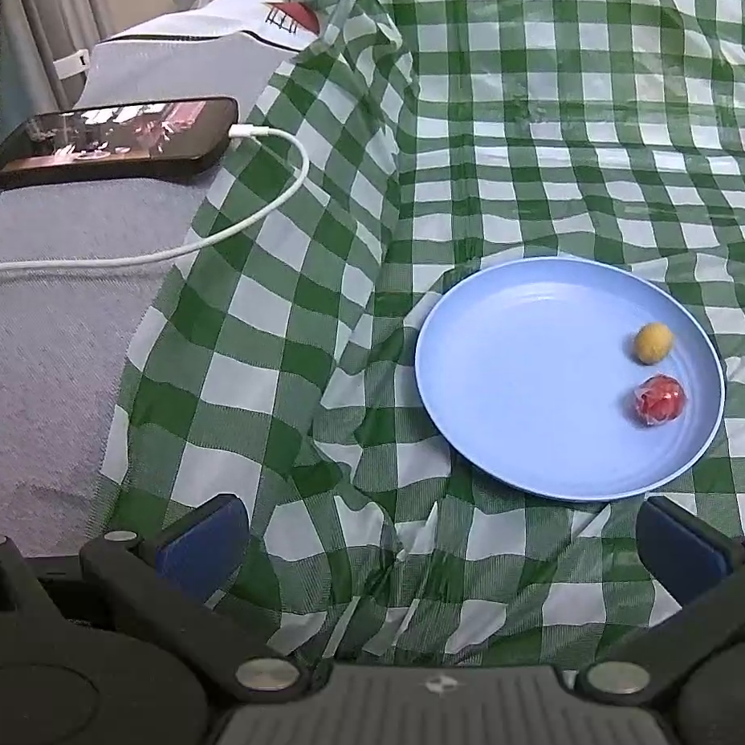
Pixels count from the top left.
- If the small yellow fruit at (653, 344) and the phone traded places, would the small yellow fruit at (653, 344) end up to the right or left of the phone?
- left
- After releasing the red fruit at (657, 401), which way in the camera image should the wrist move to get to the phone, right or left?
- left
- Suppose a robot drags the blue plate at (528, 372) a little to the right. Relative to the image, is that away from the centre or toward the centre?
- away from the centre
